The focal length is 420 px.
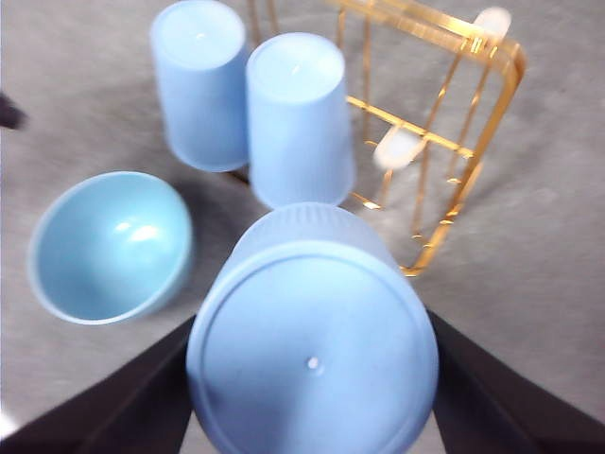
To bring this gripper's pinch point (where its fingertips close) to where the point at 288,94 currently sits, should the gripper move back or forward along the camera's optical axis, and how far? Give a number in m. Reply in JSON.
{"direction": "forward", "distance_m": 0.116}

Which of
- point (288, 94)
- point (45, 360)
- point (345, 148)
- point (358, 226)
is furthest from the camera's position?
point (45, 360)

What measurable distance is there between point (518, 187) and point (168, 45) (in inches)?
11.41

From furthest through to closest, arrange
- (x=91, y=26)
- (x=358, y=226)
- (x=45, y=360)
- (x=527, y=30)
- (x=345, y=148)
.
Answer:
(x=91, y=26), (x=527, y=30), (x=45, y=360), (x=345, y=148), (x=358, y=226)

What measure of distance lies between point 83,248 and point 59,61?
25.3cm

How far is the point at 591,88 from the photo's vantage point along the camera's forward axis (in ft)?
1.28

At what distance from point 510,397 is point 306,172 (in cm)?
22.1

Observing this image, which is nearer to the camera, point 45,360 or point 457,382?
point 457,382

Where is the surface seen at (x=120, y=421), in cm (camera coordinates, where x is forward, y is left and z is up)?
(7.7, 3.4, -3.5)

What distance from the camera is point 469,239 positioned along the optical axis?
34.6 cm

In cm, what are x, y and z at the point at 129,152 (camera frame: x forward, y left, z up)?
(41.6, 17.6, 7.1)

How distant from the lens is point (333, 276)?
0.293ft

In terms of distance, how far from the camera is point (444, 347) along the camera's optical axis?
98 mm

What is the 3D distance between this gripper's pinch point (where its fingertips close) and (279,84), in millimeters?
163

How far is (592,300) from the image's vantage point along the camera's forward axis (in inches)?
12.53

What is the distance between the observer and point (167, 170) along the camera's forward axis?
40.3 centimetres

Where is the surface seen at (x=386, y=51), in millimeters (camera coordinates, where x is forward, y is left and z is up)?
(433, -77, 176)

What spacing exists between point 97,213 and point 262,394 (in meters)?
0.31

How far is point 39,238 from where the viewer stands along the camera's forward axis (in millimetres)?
322

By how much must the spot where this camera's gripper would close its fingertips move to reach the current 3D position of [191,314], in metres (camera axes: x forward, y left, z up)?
(0.221, 0.097, -0.042)

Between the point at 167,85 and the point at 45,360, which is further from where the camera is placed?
the point at 45,360

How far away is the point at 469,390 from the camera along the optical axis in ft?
0.28

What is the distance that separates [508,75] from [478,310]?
18.3 cm

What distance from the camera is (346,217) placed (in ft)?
0.37

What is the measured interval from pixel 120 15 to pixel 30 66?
11.4 cm

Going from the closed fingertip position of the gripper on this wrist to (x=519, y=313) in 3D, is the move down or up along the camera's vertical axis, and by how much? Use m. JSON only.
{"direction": "down", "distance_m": 0.036}

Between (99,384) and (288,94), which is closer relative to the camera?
(99,384)
